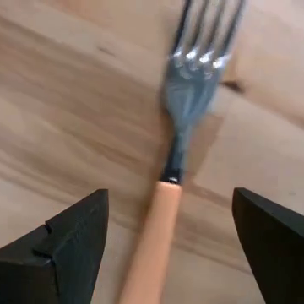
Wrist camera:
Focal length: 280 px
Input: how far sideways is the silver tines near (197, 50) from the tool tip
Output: Right: 10 mm.
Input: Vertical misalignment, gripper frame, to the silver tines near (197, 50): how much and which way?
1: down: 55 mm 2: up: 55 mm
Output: 2
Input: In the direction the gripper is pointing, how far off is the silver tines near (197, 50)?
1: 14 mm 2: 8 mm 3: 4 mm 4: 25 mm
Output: 4
